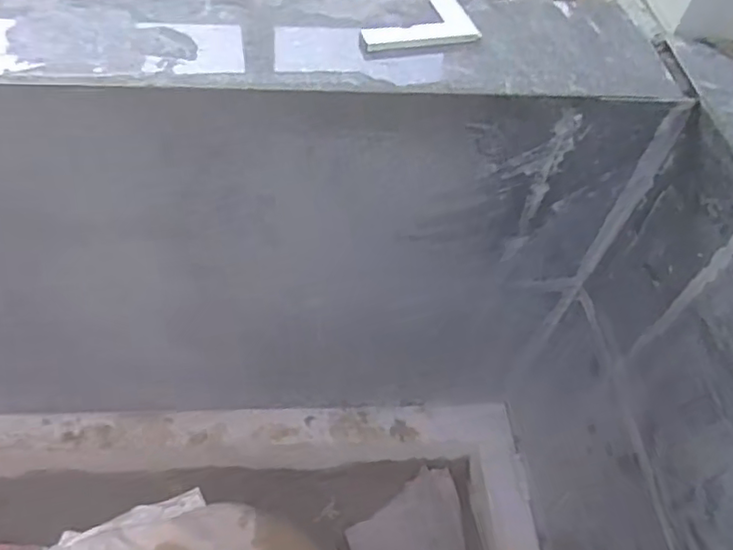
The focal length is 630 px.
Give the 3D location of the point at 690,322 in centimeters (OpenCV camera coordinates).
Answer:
(44.6, 6.5, 89.5)

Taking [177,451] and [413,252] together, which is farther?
[177,451]

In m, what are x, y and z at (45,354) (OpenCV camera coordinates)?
(-0.745, 0.184, 1.441)

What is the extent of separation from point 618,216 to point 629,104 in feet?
0.784

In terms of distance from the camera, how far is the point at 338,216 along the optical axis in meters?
1.039

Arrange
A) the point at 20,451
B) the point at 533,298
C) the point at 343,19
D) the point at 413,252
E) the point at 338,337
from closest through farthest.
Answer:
the point at 343,19 → the point at 413,252 → the point at 533,298 → the point at 338,337 → the point at 20,451

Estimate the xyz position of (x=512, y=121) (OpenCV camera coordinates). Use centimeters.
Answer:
(19.6, -20.7, 85.2)

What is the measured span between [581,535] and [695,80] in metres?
0.852

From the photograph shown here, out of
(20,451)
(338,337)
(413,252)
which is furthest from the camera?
(20,451)

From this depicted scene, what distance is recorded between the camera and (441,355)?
57.63 inches

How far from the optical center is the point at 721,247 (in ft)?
2.708

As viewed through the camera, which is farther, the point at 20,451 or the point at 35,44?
the point at 20,451

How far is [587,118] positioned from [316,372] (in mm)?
901

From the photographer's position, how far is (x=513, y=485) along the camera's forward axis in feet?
5.134

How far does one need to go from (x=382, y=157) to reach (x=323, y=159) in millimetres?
86

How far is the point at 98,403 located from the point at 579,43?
1313 mm

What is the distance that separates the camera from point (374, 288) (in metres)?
1.247

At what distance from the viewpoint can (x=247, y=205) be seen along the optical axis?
1040 millimetres

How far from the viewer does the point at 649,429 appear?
3.301ft

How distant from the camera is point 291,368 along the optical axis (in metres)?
1.497

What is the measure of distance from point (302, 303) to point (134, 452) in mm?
656

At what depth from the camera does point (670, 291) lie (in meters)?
0.936

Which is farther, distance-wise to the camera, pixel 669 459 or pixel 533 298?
pixel 533 298
